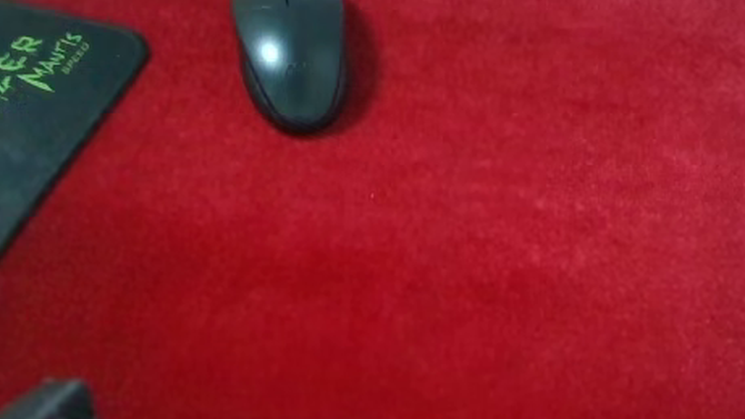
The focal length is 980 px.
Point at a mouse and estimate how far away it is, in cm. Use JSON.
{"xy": [290, 13], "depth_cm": 48.6}
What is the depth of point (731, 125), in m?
0.498
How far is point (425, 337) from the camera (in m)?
0.412
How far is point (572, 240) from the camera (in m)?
0.447
